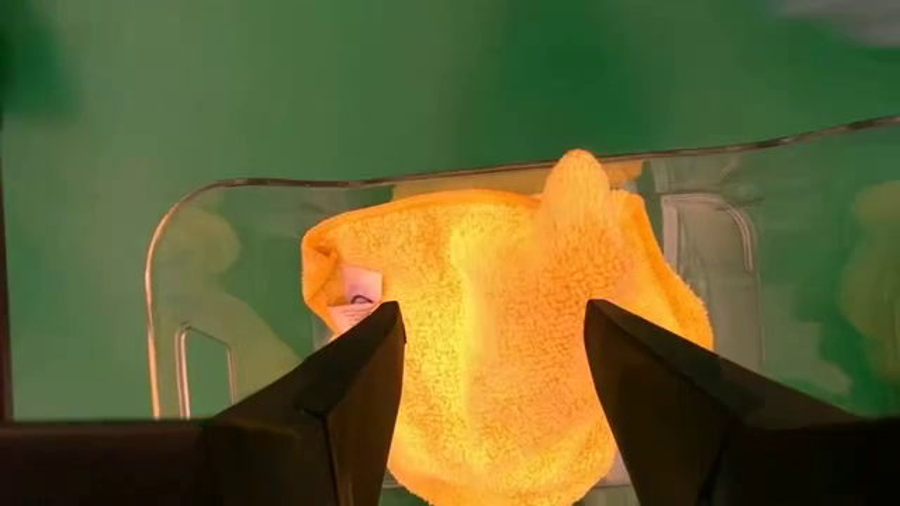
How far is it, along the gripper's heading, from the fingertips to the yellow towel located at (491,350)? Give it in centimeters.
Looks like 4.4 centimeters.
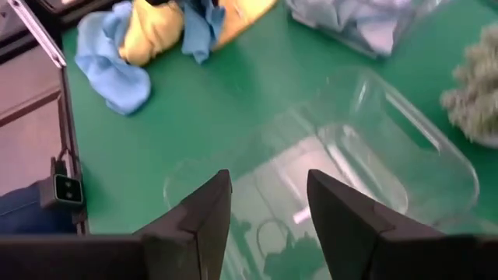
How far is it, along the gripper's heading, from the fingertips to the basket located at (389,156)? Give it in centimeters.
Looks like 20.5 centimeters.
